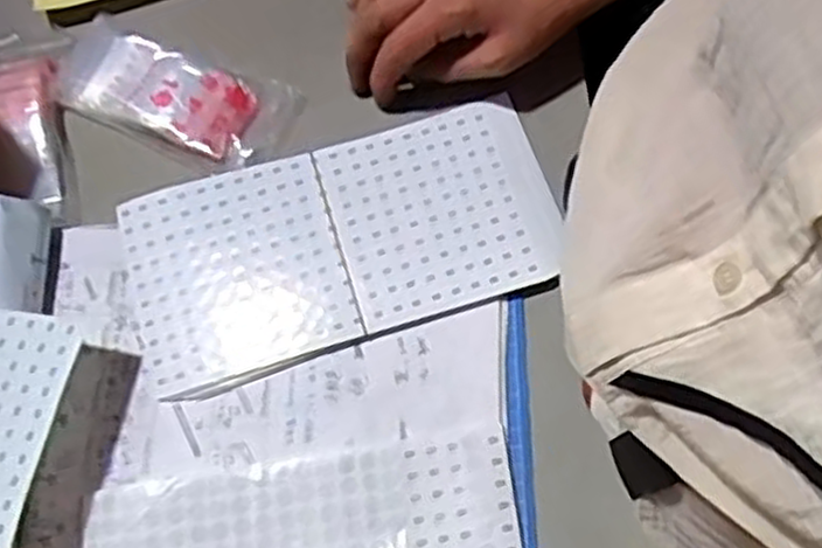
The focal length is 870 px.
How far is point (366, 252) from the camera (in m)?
0.52
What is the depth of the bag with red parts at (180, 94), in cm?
56.3
